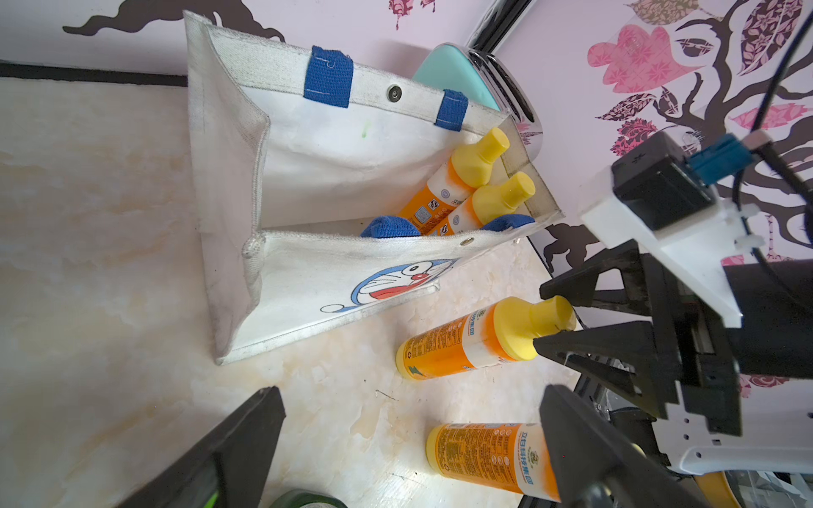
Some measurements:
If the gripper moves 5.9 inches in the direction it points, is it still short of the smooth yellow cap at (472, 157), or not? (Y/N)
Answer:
Y
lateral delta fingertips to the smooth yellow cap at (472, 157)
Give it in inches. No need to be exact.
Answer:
right: 3 inches
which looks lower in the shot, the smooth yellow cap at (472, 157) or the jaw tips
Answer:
the jaw tips
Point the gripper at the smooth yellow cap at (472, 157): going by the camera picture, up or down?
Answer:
up
